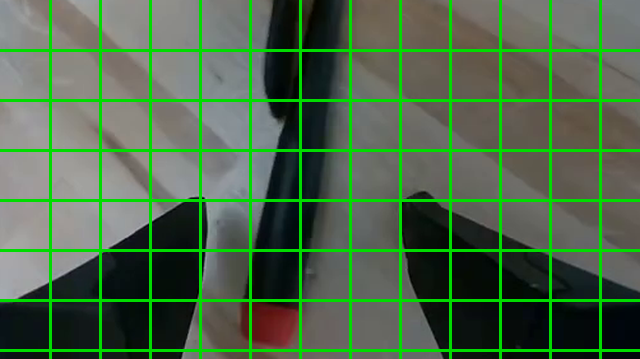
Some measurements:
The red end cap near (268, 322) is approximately 1.4 centimetres in width.
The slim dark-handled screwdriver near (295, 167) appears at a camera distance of 11.0 centimetres.
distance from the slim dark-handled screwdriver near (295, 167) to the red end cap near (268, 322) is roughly 3.9 centimetres
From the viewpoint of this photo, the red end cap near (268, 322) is 10.1 centimetres away.
